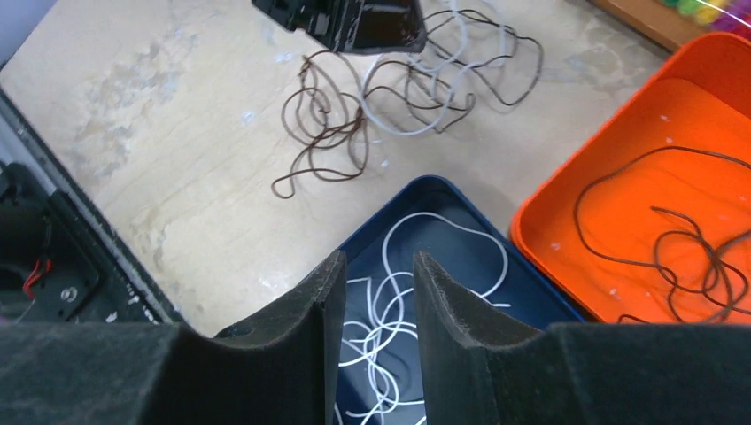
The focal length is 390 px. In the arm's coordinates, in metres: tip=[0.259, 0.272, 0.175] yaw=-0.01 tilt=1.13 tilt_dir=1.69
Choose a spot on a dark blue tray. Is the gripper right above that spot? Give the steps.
Dark blue tray: pixel (468, 254)
Spot straight below the gripper: (433, 281)
Offset right in the image: about 0.028 m
Offset up in the image: about 0.020 m
Image right, in the arm's axes = (cos(yaw), sin(yaw)) = (cos(-0.01), sin(-0.01)) = (1.000, -0.010)
Image up, in the arm's axes = (-sin(yaw), cos(yaw)) = (0.010, 1.000)
Move = offset right * image right + offset up * image up = 0.028 * (1.000, -0.010) + 0.020 * (0.010, 1.000) = (0.028, 0.020) m
New position = tip + move = (0.259, 0.272) + (0.028, 0.020) = (0.287, 0.292) m
Distance to move = sqrt(0.028^2 + 0.020^2) = 0.034 m
Lined up (within 0.02 m)? 0.034 >= 0.02, so no
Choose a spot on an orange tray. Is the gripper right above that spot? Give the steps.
Orange tray: pixel (686, 111)
Spot straight below the gripper: (433, 281)
Offset right in the image: about 0.191 m
Offset up in the image: about 0.121 m
Image right, in the arm's axes = (cos(yaw), sin(yaw)) = (cos(-0.01), sin(-0.01)) = (1.000, -0.010)
Image up, in the arm's axes = (-sin(yaw), cos(yaw)) = (0.010, 1.000)
Move = offset right * image right + offset up * image up = 0.191 * (1.000, -0.010) + 0.121 * (0.010, 1.000) = (0.192, 0.119) m
New position = tip + move = (0.259, 0.272) + (0.192, 0.119) = (0.451, 0.391) m
Distance to move = sqrt(0.192^2 + 0.119^2) = 0.226 m
Lined up (within 0.02 m)? 0.226 >= 0.02, so no
